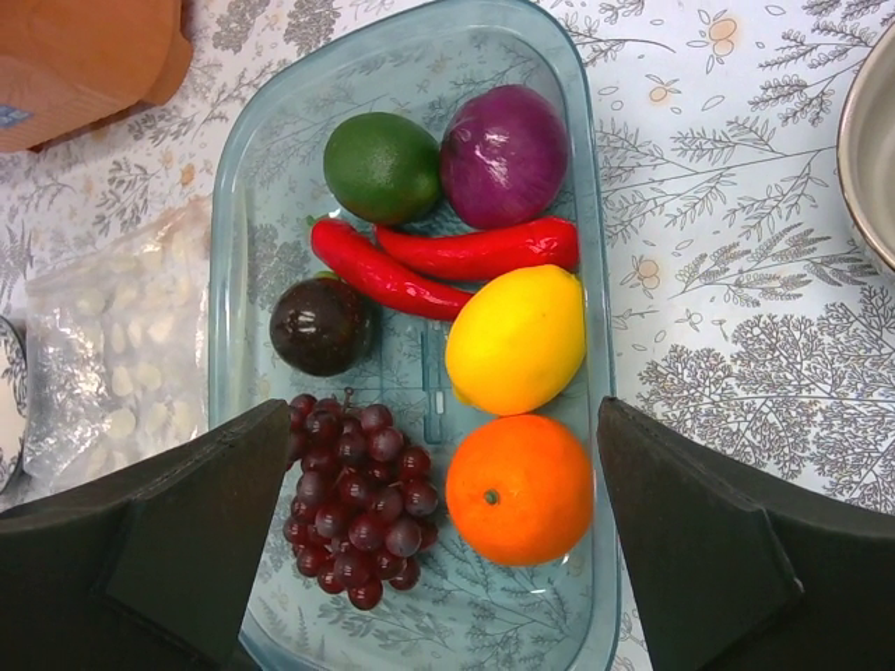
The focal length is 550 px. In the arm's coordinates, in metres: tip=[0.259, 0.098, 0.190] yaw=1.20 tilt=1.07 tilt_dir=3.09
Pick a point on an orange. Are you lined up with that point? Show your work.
Orange: pixel (520, 474)
Spot straight below the gripper: (606, 406)
Gap right in the picture ≈ -0.023 m
Gap up in the picture ≈ -0.030 m
Picture right, in the arm's axes = (cos(yaw), sin(yaw)) = (cos(1.20), sin(1.20)) = (0.362, 0.932)
Picture up, in the arm's axes = (-sin(yaw), cos(yaw)) = (-0.932, 0.362)
Move = gap right * picture right + gap up * picture up = -0.023 * (0.362, 0.932) + (-0.030) * (-0.932, 0.362) = (0.020, -0.032) m
Goal = tip + move = (0.259, 0.098) + (0.020, -0.032) = (0.279, 0.066) m
Distance to move = sqrt(0.020^2 + (-0.032)^2) = 0.038 m
Lined up (within 0.02 m)? 0.038 >= 0.02, so no
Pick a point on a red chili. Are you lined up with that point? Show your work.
Red chili: pixel (365, 266)
Spot straight below the gripper: (606, 406)
Gap right in the picture ≈ -0.134 m
Gap up in the picture ≈ 0.085 m
Picture right, in the arm's axes = (cos(yaw), sin(yaw)) = (cos(1.20), sin(1.20)) = (0.362, 0.932)
Picture up, in the arm's axes = (-sin(yaw), cos(yaw)) = (-0.932, 0.362)
Move = gap right * picture right + gap up * picture up = -0.134 * (0.362, 0.932) + 0.085 * (-0.932, 0.362) = (-0.128, -0.094) m
Goal = tip + move = (0.259, 0.098) + (-0.128, -0.094) = (0.131, 0.004) m
Distance to move = sqrt((-0.128)^2 + (-0.094)^2) = 0.159 m
Lined up (within 0.02 m)? 0.159 >= 0.02, so no
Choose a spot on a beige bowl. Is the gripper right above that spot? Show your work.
Beige bowl: pixel (864, 154)
Spot straight below the gripper: (606, 406)
Gap right in the picture ≈ 0.118 m
Gap up in the picture ≈ 0.106 m
Picture right, in the arm's axes = (cos(yaw), sin(yaw)) = (cos(1.20), sin(1.20)) = (0.362, 0.932)
Picture up, in the arm's axes = (-sin(yaw), cos(yaw)) = (-0.932, 0.362)
Move = gap right * picture right + gap up * picture up = 0.118 * (0.362, 0.932) + 0.106 * (-0.932, 0.362) = (-0.056, 0.148) m
Goal = tip + move = (0.259, 0.098) + (-0.056, 0.148) = (0.203, 0.246) m
Distance to move = sqrt((-0.056)^2 + 0.148^2) = 0.158 m
Lined up (within 0.02 m)? 0.158 >= 0.02, so no
